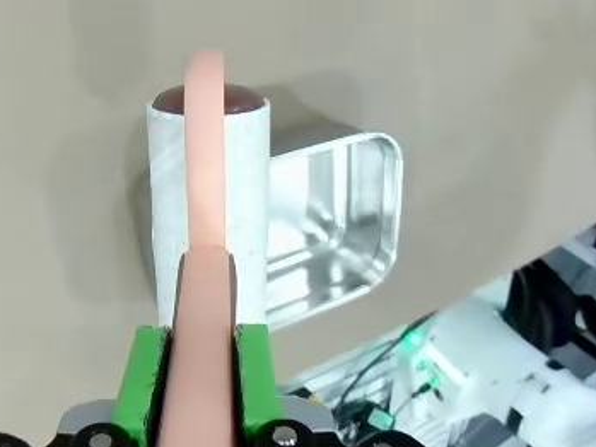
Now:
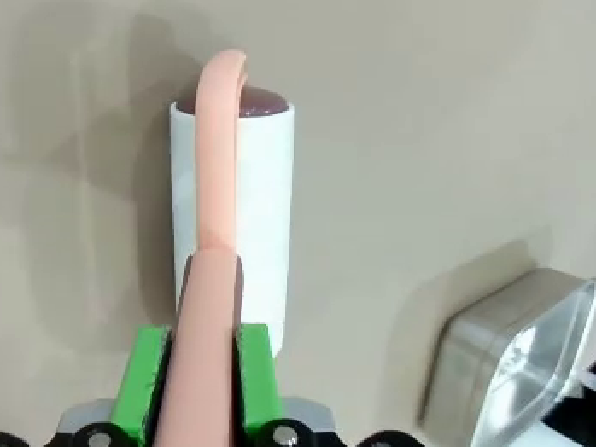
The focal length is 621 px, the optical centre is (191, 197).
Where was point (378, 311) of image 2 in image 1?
[13, 161]
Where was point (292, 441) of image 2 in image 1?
on the gripper
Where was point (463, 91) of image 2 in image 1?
out of view
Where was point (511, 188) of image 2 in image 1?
[220, 28]
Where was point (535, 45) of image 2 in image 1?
out of view
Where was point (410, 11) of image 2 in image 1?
out of view
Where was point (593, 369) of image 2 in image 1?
out of view
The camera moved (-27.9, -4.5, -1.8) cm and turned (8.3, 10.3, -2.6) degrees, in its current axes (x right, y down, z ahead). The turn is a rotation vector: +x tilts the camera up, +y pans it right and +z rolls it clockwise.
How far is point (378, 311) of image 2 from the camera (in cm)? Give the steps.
In image 1: (13, 161)
Lens distortion: too large to triangulate
Depth ≈ 35.3 cm
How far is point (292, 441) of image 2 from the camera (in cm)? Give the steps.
In image 1: it moves with the camera, so can't triangulate
Depth ≈ 10.3 cm
